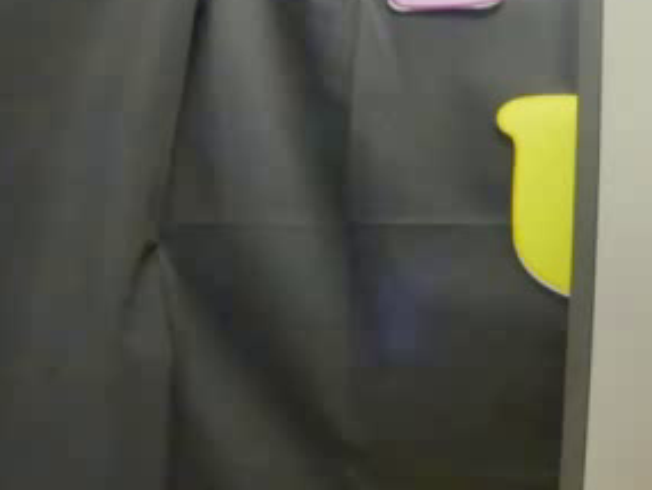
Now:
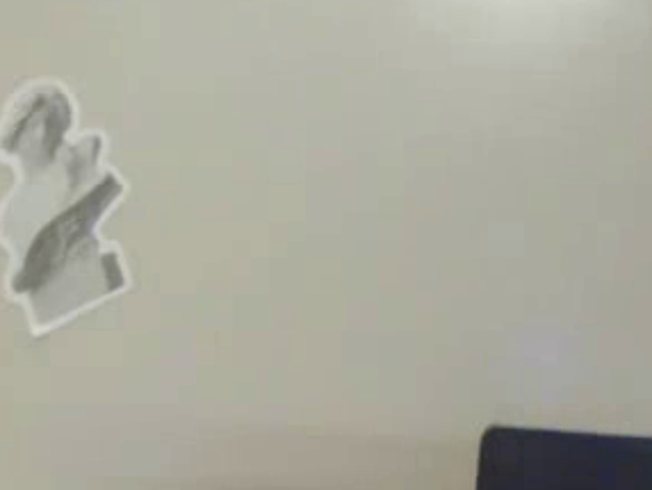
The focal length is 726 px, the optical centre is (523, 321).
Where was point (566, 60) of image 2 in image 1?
out of view
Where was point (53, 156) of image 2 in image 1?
out of view
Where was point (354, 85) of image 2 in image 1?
out of view
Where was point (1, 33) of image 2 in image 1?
out of view
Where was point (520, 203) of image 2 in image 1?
out of view
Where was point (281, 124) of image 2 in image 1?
out of view
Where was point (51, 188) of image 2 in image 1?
out of view
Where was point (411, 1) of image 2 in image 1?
out of view
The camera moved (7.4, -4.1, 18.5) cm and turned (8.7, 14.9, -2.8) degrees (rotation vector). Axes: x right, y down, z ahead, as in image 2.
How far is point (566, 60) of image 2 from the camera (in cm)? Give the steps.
In image 1: out of view, so can't triangulate
Estimated depth ≈ 7.9 cm
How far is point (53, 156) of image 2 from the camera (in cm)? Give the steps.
In image 1: out of view, so can't triangulate
Estimated depth ≈ 7.1 cm
